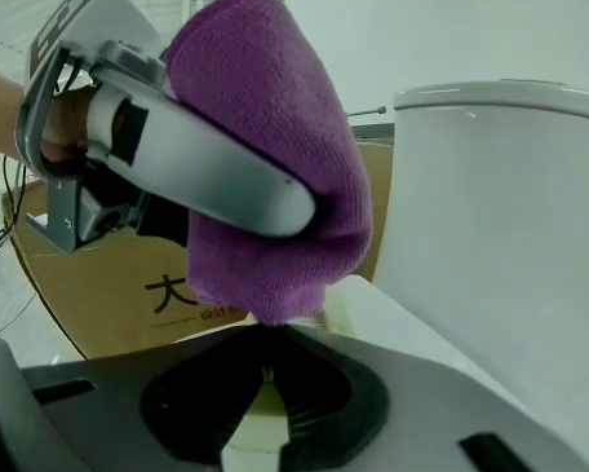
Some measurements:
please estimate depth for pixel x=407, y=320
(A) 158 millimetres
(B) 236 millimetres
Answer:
B
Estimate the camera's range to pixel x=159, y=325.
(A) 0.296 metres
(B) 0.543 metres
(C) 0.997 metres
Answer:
A
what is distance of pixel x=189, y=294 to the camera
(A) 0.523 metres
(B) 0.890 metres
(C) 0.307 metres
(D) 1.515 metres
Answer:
C
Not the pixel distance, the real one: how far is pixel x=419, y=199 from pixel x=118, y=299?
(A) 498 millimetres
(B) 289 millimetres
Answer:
A
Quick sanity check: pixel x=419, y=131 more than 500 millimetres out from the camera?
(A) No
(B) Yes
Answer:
A
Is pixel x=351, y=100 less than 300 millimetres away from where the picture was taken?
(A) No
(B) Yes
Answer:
A
